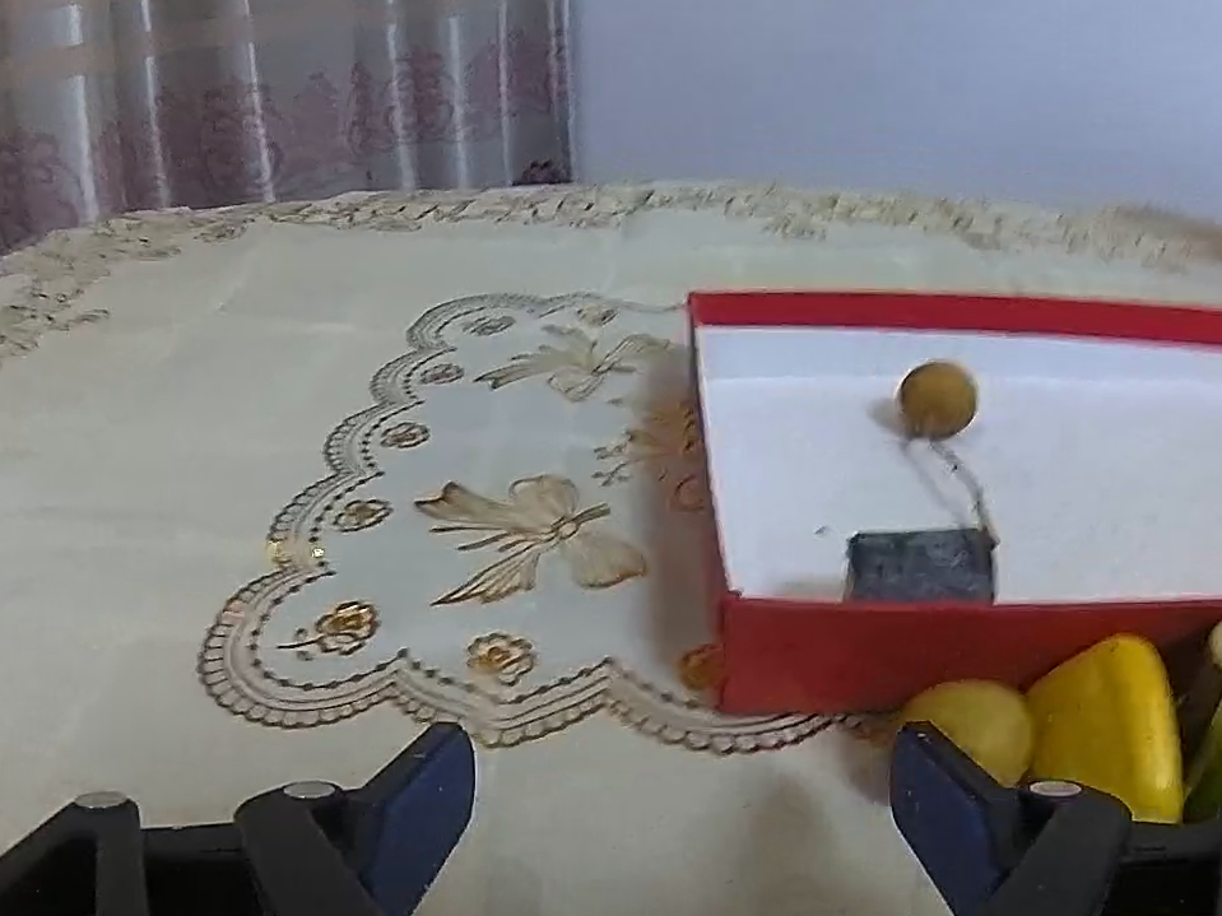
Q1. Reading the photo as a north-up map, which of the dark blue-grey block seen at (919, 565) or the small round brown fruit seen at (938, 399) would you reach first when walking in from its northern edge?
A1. the small round brown fruit

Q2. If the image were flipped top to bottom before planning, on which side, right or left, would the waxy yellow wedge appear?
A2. right

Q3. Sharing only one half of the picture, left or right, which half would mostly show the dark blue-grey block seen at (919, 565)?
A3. right

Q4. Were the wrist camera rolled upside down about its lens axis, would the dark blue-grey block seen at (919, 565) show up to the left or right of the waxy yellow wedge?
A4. right

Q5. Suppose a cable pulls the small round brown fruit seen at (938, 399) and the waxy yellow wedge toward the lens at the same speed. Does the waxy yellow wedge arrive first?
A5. yes

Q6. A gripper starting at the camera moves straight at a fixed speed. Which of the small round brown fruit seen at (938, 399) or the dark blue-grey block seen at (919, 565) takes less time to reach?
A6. the dark blue-grey block

